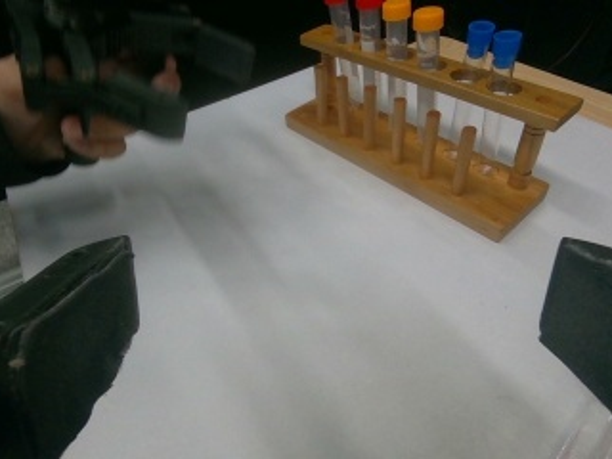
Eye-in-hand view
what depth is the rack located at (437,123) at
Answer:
Somewhere near 0.298 metres.
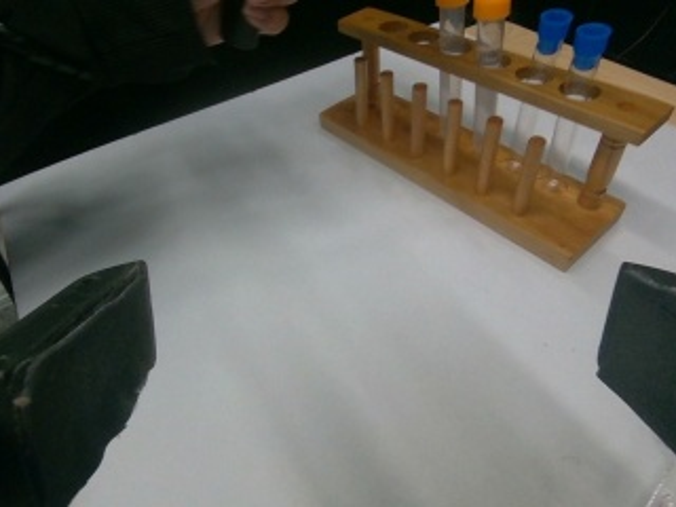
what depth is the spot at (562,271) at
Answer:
Somewhere near 0.287 metres.
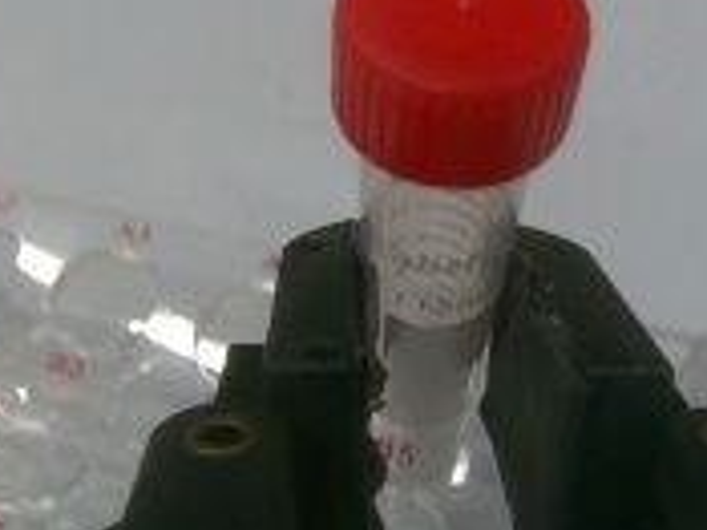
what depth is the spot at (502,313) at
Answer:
Somewhere near 0.087 metres.
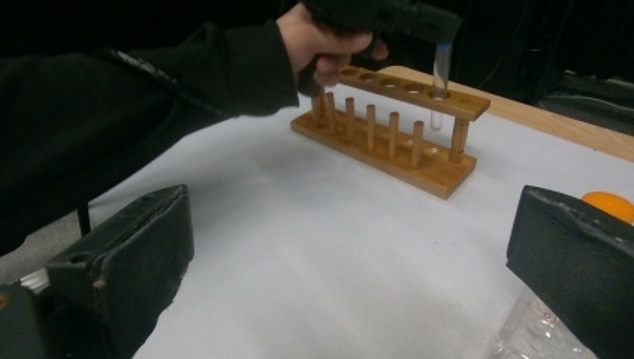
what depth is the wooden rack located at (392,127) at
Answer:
Somewhere near 0.343 metres.
